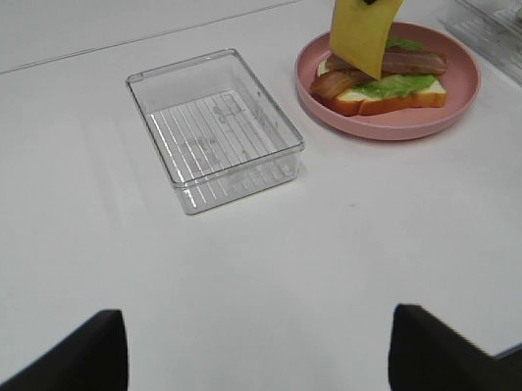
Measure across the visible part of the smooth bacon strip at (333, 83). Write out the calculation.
Real size ≈ 5.8 cm
Edge pixels: (312, 93), (359, 71)
Apparent size = √((359 − 312)² + (93 − 71)²) = 52 px
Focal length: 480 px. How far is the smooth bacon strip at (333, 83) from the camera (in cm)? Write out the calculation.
Distance = focal length × real size ÷ apparent size = 480 × 5.8 ÷ 52 = 53.5 cm
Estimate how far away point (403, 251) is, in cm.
43.4
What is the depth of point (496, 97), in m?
0.570
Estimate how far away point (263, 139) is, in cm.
53.8
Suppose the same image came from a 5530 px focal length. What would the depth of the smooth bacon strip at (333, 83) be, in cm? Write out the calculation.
Distance = focal length × real size ÷ apparent size = 5530 × 5.8 ÷ 52 = 616.8 cm
